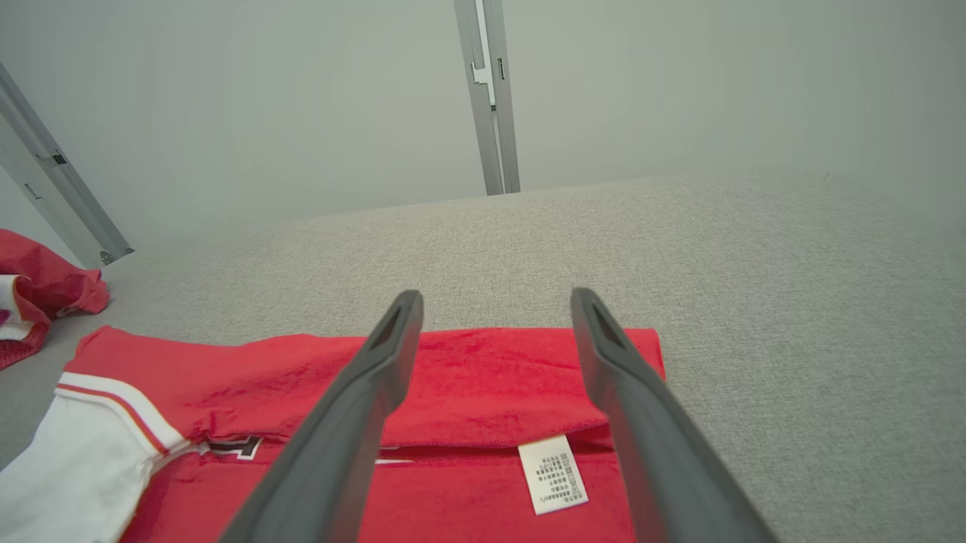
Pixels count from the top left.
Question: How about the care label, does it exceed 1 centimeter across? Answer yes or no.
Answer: Yes.

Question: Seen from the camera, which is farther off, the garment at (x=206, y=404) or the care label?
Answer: The garment.

